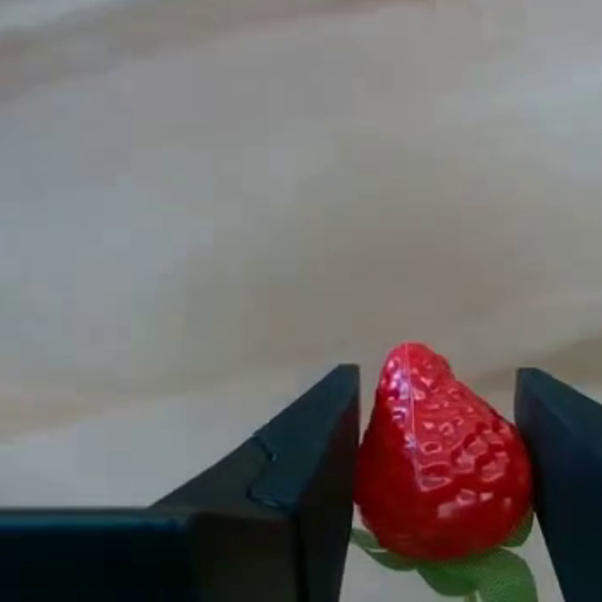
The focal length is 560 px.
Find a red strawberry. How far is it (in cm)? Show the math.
Pixel: (442, 461)
Edge pixels: (373, 412), (502, 539)
Apparent size = sqrt((502 - 373)**2 + (539 - 412)**2) = 181 px
Actual size ~ 3.0 cm
Distance from the camera = focal length * actual size / apparent size = 560 * 3.0 / 181 = 9.3 cm
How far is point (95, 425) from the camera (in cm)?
13.4
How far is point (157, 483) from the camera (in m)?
0.14
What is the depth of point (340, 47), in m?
0.12
